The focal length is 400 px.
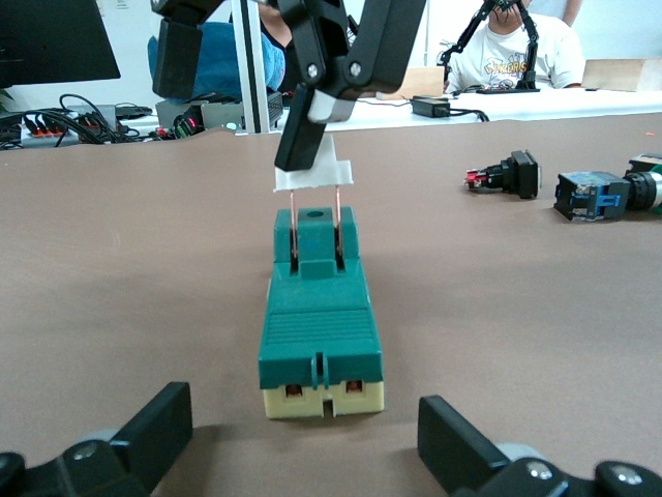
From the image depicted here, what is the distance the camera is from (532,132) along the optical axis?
641mm

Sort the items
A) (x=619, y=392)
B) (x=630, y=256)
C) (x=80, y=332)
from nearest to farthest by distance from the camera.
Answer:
(x=619, y=392) → (x=80, y=332) → (x=630, y=256)

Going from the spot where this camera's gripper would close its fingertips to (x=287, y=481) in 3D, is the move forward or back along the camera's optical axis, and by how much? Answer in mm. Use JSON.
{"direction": "back", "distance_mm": 39}

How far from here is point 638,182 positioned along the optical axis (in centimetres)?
30.2

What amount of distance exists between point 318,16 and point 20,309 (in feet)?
0.729

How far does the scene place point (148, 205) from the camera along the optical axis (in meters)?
0.380

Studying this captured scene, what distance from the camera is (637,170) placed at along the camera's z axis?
0.342 meters

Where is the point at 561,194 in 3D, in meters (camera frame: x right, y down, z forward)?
(0.184, -0.048, 0.323)

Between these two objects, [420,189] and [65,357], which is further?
[420,189]

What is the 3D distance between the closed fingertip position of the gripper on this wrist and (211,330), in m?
0.066

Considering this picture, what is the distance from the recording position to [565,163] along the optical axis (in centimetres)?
46.3

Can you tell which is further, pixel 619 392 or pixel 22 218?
pixel 22 218

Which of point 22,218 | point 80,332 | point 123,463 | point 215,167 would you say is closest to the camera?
point 123,463

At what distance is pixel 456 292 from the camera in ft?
0.732

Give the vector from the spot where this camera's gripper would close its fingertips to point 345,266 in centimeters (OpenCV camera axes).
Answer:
(1.6, -5.6, 2.4)

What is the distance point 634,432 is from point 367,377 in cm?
9.3

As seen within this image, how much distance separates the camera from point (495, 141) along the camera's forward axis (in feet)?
1.923

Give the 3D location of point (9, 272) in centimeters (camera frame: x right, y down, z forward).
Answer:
(-21.6, 1.3, 26.4)

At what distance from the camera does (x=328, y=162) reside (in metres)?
0.213

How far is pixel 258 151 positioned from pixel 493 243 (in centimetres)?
39.6

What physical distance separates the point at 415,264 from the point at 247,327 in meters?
0.113

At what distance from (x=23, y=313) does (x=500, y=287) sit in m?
0.266

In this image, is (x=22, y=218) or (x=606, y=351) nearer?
(x=606, y=351)

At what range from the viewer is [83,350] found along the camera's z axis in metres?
0.188

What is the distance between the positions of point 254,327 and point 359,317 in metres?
0.069

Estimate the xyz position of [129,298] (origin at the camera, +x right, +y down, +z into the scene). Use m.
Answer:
(-0.117, 0.026, 0.229)

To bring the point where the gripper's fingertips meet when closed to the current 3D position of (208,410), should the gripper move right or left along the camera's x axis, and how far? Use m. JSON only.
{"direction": "left", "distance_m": 0.038}
